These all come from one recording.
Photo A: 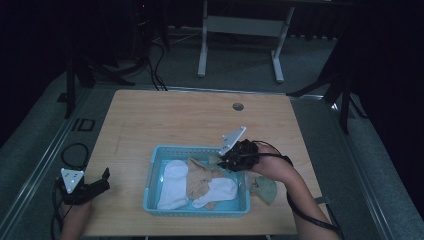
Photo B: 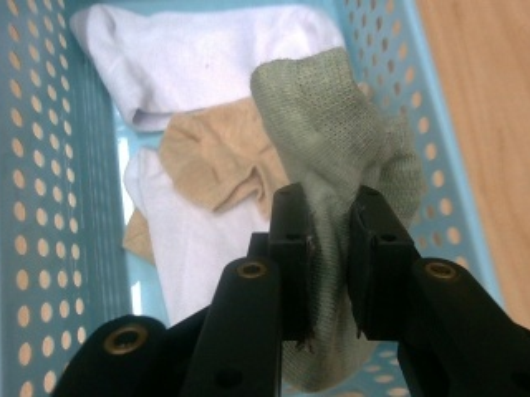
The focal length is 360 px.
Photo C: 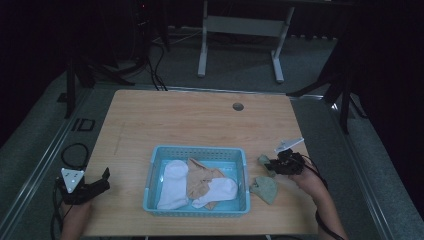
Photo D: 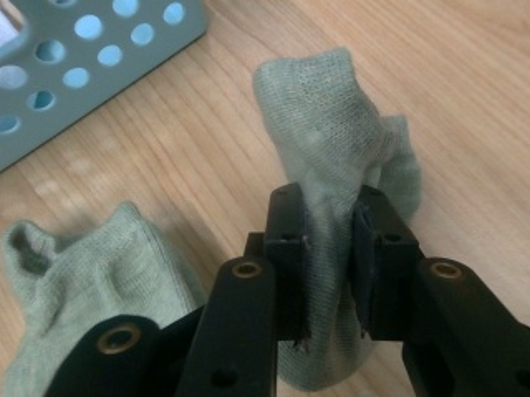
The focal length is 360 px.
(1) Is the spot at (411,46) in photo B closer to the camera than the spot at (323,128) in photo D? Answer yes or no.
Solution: no
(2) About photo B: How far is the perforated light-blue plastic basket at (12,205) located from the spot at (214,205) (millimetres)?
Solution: approx. 92mm
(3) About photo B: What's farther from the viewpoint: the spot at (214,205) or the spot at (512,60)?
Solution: the spot at (512,60)
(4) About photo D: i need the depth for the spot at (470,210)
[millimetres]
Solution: approx. 138mm
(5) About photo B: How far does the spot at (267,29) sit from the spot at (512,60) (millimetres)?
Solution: approx. 204mm
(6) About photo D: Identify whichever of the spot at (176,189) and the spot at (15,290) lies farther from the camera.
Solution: the spot at (176,189)
